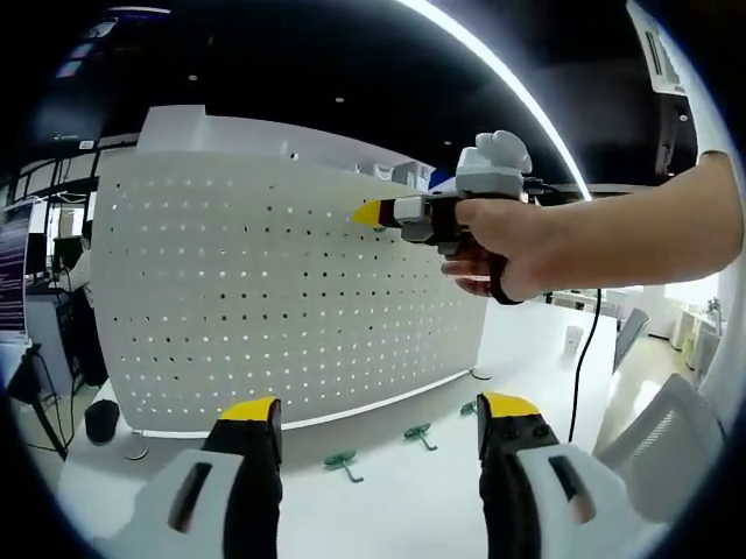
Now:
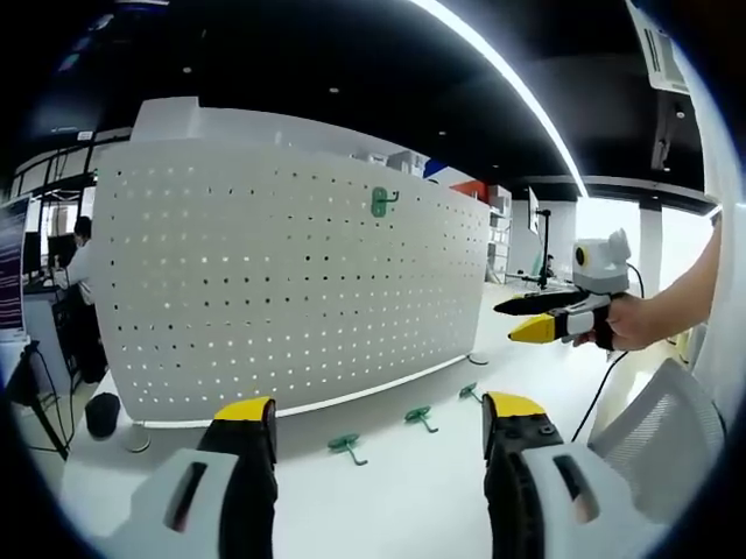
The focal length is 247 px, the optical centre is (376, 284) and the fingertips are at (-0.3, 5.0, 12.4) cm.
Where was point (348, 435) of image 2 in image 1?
[345, 453]
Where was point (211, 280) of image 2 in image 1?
[212, 294]
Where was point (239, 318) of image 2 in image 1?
[240, 333]
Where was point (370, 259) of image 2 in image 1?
[372, 274]
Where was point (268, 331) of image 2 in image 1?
[268, 346]
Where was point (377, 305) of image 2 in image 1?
[377, 321]
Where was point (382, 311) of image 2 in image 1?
[383, 327]
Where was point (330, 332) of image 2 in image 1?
[329, 348]
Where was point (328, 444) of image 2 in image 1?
[324, 461]
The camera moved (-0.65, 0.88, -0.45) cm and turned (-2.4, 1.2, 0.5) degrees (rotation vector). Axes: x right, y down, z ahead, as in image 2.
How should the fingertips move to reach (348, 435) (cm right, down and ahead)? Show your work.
In image 1: (345, 453)
Lens distortion: too large to triangulate
Depth ≈ 27.4 cm
Right of the camera ≈ -3.6 cm
Down from the camera ≈ 19.5 cm
From the fingertips = (right, down, depth) - fingertips = (-3.6, 19.5, 27.4) - (-0.3, 5.0, 12.4) = (-3.3, 14.5, 15.0) cm
Would closing now pinch that exact spot? no
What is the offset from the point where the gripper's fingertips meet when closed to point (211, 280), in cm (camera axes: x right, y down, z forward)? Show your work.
In image 1: (212, 294)
Lens distortion: too large to triangulate
Depth ≈ 23.6 cm
Right of the camera ≈ -18.8 cm
Down from the camera ≈ -0.5 cm
From the fingertips = (right, down, depth) - fingertips = (-18.8, -0.5, 23.6) - (-0.3, 5.0, 12.4) = (-18.5, -5.5, 11.2) cm
Would closing now pinch that exact spot? no
